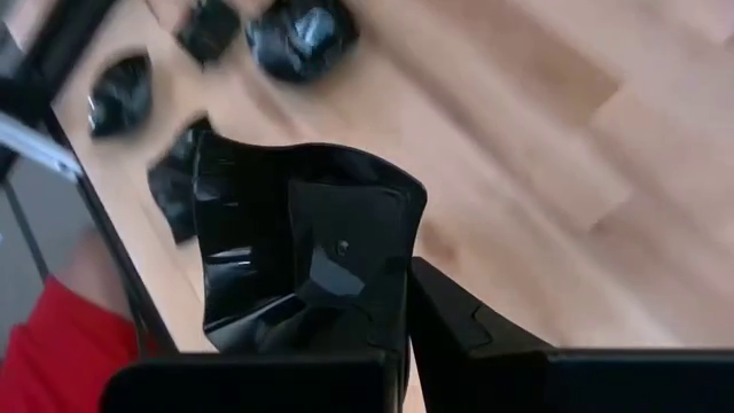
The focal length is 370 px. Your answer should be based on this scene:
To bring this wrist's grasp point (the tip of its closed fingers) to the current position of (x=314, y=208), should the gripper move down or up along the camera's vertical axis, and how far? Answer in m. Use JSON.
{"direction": "up", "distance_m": 0.018}

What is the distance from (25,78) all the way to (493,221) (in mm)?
572

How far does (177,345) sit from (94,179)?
0.223m

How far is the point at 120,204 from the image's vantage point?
1.307 feet

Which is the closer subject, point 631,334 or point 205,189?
point 205,189

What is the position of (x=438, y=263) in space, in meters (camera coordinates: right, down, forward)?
(0.044, 0.039, 0.255)

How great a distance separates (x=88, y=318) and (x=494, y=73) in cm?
71.2

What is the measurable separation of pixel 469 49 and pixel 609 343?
0.670 feet

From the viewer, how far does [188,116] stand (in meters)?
0.365

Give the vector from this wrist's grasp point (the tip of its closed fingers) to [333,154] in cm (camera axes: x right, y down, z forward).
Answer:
(-2.4, -3.5, 1.1)

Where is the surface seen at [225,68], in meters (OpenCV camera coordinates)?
(-0.140, -0.130, 0.349)

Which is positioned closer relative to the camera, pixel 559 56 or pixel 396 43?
pixel 559 56

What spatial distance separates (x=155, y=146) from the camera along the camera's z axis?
0.382 meters

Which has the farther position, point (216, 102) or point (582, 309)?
point (216, 102)

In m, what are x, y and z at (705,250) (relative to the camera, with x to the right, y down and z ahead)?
(0.178, 0.024, 0.197)

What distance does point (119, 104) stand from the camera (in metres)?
0.373

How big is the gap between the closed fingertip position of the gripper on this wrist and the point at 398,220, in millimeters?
15

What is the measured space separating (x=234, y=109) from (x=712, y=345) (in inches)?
14.81

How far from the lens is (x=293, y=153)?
0.126 metres

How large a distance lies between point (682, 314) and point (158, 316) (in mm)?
414

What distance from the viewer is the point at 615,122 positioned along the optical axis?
21.8 cm

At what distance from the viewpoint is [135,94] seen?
0.371 m

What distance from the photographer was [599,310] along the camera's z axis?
215mm

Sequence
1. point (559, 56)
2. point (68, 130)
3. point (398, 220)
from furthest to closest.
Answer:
point (68, 130) → point (559, 56) → point (398, 220)

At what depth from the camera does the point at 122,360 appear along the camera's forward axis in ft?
1.877

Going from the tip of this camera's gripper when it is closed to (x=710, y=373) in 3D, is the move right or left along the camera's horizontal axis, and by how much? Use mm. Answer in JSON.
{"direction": "right", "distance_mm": 22}

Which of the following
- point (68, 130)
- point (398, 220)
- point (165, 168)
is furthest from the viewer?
point (68, 130)
